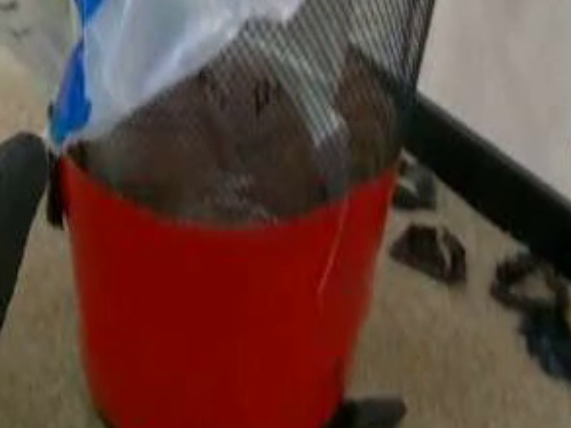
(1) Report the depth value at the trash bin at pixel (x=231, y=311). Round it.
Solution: 13in
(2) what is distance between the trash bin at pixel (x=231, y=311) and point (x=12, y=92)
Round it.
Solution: 17in
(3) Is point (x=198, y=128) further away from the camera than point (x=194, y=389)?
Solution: No
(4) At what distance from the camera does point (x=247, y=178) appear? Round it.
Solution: 11in
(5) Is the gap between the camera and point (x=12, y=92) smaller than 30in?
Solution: Yes
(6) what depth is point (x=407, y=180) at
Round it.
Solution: 25in
